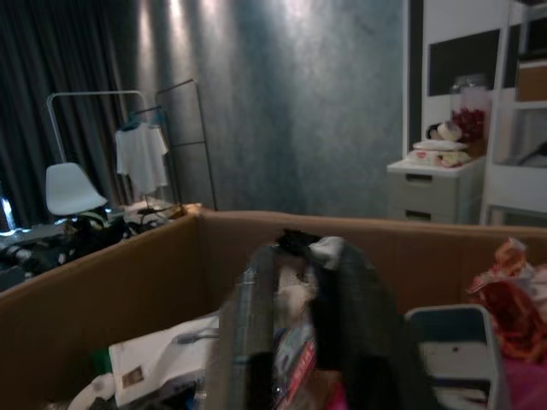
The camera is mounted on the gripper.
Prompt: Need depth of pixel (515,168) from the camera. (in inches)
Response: 43.7 inches

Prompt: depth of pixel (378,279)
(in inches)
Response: 3.2 inches

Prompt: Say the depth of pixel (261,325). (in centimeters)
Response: 7.0 centimeters

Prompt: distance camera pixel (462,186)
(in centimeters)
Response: 120.6 centimeters

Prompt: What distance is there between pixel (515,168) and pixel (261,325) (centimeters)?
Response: 130.4 centimeters

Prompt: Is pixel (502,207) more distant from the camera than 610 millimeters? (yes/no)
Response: yes

